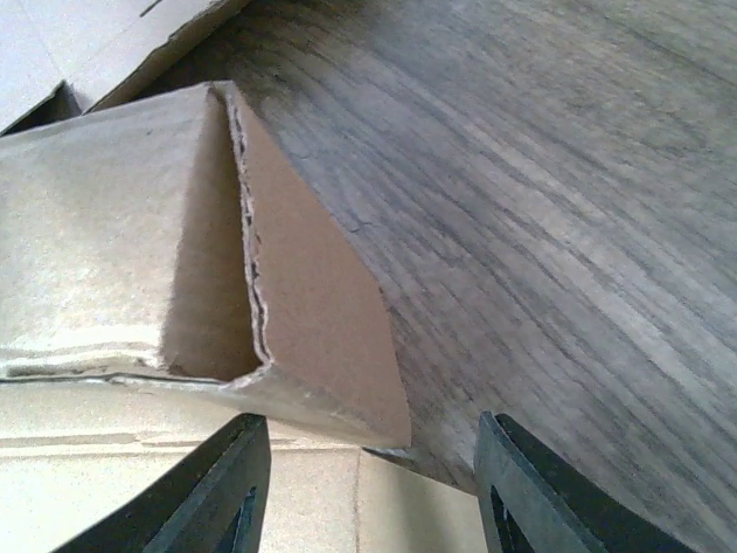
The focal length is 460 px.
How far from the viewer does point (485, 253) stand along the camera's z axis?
0.480 ft

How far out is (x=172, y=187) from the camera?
72 millimetres

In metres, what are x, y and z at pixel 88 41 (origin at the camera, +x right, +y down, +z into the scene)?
(-0.178, -0.149, 0.284)

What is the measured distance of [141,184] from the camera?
0.074 meters

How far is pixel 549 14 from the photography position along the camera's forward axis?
0.179 meters

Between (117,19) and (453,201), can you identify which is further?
(117,19)

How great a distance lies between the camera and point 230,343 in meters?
0.072

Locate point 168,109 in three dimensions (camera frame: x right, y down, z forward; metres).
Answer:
(-0.034, -0.029, 0.077)

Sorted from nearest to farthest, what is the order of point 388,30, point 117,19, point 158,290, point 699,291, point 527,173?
point 158,290 < point 699,291 < point 527,173 < point 388,30 < point 117,19

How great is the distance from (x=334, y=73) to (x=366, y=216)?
3.15 inches

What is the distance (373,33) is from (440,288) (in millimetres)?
131

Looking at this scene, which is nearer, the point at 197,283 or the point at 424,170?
the point at 197,283

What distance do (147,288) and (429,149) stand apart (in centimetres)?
12.7

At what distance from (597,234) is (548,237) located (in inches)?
0.55

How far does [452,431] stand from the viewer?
5.04 inches

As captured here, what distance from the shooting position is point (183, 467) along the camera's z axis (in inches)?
2.65

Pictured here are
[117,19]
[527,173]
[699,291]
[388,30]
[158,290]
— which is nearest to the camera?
[158,290]

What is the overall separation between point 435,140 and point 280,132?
0.229 feet

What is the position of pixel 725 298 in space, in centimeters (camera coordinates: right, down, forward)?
(9.5, 0.6, 12.0)

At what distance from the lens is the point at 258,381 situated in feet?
0.207

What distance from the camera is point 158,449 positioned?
148 mm

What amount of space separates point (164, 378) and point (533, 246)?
11.6cm
